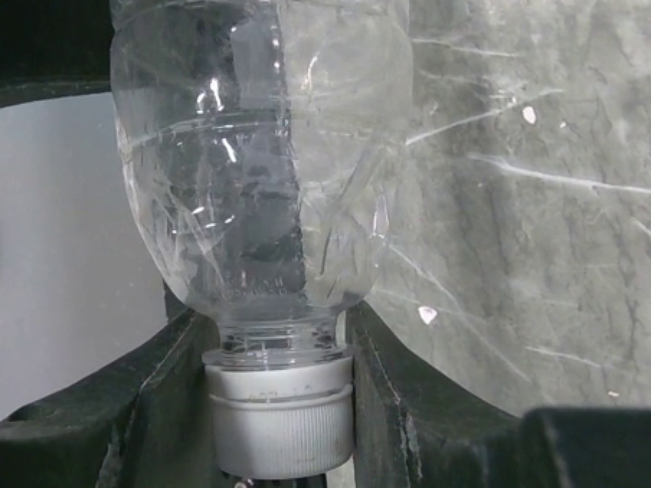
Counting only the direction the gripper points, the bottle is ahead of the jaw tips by 0.7 cm.
